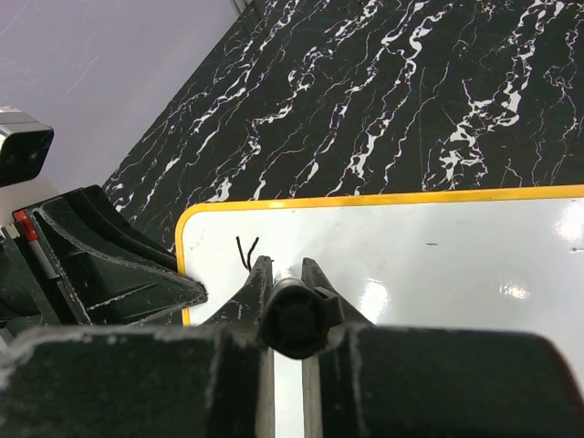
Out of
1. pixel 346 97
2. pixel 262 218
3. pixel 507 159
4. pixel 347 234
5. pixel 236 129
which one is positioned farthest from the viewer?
pixel 236 129

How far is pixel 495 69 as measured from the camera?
1.396ft

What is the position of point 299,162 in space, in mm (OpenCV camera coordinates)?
(5, -78, 466)

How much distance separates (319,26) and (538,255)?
54.5 centimetres

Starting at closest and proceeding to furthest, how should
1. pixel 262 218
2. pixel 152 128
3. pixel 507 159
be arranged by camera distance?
1. pixel 262 218
2. pixel 507 159
3. pixel 152 128

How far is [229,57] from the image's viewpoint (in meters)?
0.639

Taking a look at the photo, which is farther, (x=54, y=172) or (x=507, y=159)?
(x=54, y=172)

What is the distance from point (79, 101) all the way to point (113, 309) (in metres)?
0.445

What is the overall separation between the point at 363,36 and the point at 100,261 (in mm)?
488

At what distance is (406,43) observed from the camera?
0.498 meters

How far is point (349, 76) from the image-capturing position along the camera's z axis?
507 mm

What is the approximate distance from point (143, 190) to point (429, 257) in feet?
1.563

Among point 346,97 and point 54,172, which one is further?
point 54,172

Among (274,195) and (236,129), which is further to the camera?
(236,129)

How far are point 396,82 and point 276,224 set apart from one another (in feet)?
1.120

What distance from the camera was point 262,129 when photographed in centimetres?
51.9

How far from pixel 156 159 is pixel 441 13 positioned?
0.479 meters

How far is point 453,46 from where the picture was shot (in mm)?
465

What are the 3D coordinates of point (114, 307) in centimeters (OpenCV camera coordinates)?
(-12.8, 5.9, 25.0)

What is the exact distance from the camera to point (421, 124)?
1.398 ft

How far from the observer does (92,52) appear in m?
0.546

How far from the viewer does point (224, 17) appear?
2.307ft

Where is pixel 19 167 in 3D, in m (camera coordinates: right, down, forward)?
(-0.182, -0.037, 0.233)
